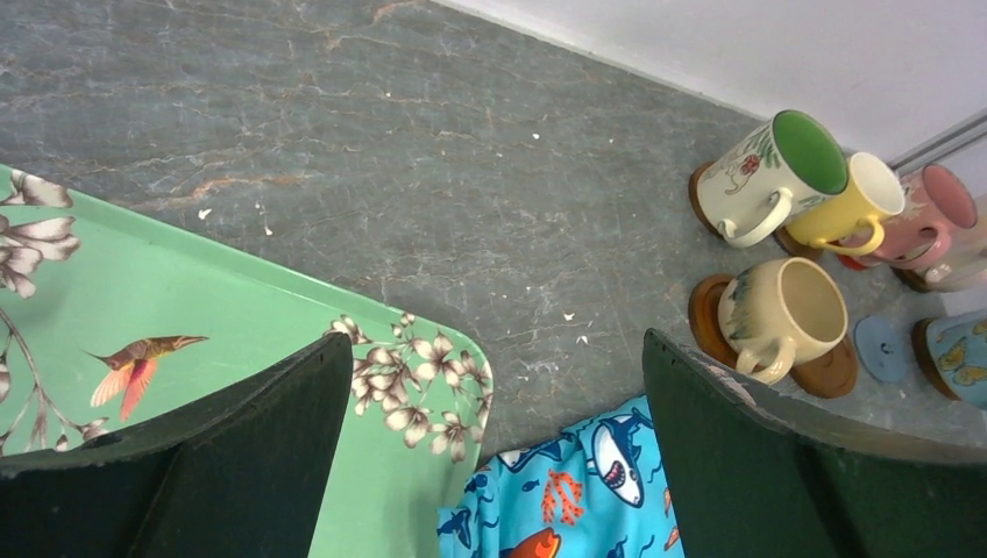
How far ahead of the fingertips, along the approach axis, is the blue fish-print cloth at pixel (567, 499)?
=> 3 cm.
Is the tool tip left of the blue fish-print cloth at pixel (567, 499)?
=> Yes.
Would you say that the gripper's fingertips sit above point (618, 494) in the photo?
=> Yes.
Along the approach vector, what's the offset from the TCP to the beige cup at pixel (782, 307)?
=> About 18 cm.
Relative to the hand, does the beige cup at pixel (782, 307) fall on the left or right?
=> The answer is right.
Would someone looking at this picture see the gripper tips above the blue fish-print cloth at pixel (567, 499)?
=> Yes.
